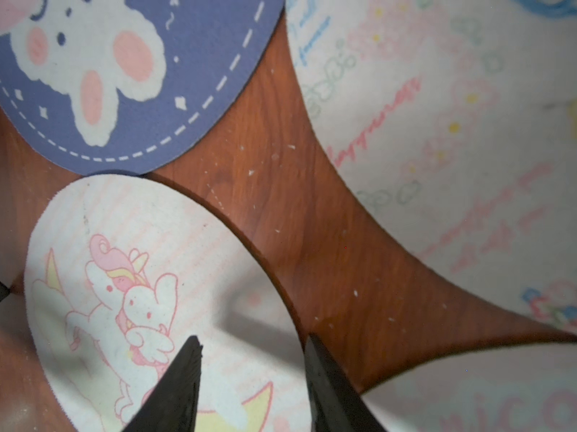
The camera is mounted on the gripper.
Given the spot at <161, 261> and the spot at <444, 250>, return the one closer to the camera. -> spot at <444, 250>
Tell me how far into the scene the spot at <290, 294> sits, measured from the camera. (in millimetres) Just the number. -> 93
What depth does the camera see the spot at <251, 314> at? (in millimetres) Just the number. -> 98
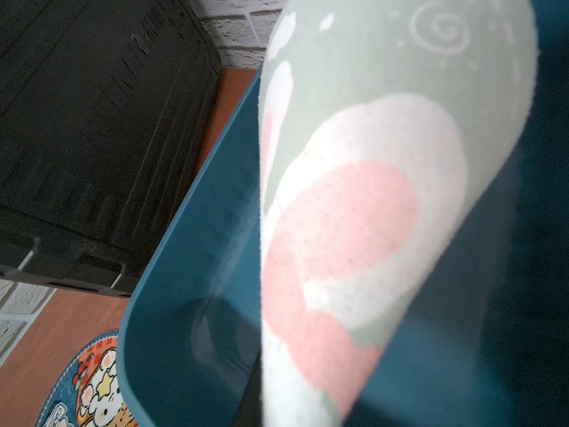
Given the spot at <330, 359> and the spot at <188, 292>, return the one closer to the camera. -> spot at <330, 359>
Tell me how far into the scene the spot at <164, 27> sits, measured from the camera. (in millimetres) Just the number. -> 301
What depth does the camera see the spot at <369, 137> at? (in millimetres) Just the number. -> 61
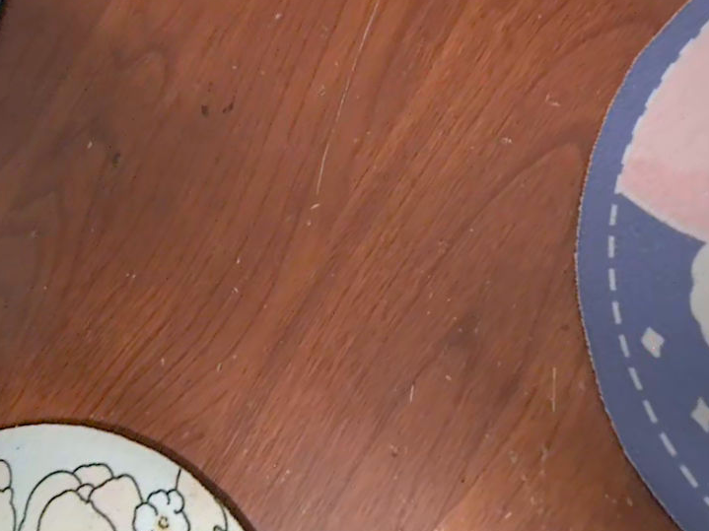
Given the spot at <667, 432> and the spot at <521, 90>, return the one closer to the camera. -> spot at <667, 432>
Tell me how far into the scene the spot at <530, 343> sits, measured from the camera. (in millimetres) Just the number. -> 168
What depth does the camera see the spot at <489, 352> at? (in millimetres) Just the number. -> 171
